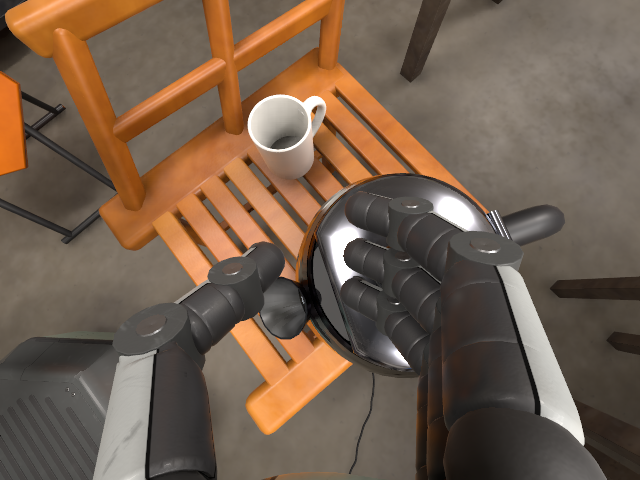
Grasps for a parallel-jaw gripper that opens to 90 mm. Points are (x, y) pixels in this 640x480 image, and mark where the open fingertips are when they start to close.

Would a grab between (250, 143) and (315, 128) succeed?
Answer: Yes

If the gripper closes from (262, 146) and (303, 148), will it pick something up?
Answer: No

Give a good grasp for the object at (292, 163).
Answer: [[251, 146], [315, 126]]

